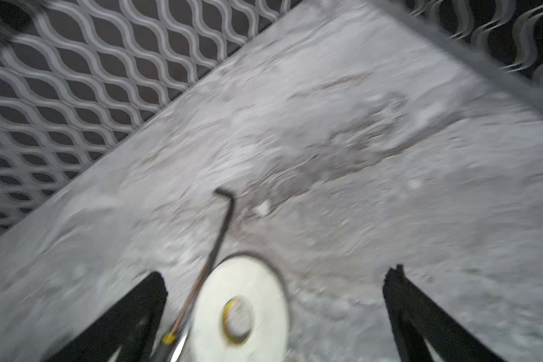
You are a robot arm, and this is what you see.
Q1. Straight-line distance, gripper fingertips to the white tape roll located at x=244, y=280?
A. 9.4cm B. 18.5cm C. 36.5cm
A1. B.

